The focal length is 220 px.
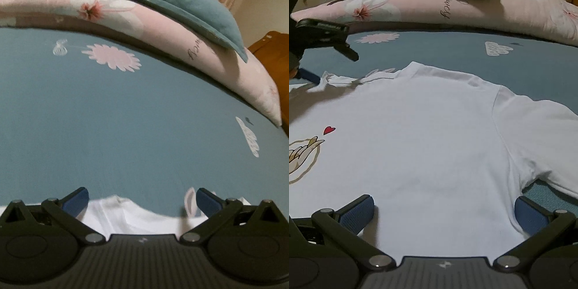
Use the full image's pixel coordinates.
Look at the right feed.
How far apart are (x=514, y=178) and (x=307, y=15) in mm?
1084

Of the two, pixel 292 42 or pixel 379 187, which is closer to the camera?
pixel 379 187

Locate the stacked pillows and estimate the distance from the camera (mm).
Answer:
(452,5), 612 mm

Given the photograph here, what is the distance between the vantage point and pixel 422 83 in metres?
0.300

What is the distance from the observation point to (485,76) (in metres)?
0.328

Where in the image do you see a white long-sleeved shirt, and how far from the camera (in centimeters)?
(423,134), 20.9 centimeters

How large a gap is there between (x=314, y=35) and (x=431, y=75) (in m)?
0.184

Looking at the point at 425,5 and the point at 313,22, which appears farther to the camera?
the point at 425,5

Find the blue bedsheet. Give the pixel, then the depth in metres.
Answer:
[554, 61], 0.415 metres

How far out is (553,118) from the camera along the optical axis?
0.730ft

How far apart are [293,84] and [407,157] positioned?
1.173 ft

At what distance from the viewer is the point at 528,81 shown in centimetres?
31.8

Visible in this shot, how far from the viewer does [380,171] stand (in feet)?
0.569

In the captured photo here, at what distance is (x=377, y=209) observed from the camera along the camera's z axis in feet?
0.474

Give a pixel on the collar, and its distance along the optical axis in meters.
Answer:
[382, 75], 0.335 meters

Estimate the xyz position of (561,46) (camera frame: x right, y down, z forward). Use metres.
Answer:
(0.411, -0.327, 0.566)

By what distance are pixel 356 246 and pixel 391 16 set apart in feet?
2.615

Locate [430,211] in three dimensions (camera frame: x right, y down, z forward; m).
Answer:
(-0.002, 0.045, 0.142)

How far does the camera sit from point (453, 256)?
11.5 cm

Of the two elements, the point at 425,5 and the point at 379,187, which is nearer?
the point at 379,187

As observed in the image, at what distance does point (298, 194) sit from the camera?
0.156 meters
